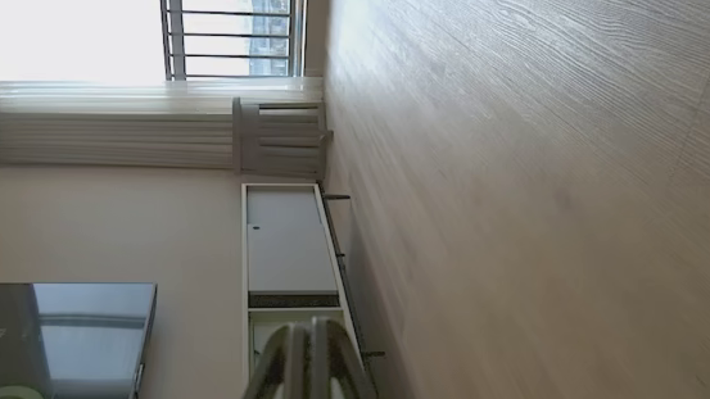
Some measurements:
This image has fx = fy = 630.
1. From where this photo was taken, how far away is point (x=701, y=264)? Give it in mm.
Roughly 718 millimeters
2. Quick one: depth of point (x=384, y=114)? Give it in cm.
Roughly 226.0 centimeters
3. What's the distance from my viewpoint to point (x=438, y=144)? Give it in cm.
Roughly 165.7 centimeters
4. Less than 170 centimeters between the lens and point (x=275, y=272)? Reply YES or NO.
NO
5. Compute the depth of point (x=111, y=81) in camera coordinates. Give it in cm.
Roughly 387.3 centimeters
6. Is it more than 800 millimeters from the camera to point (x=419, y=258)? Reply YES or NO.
YES
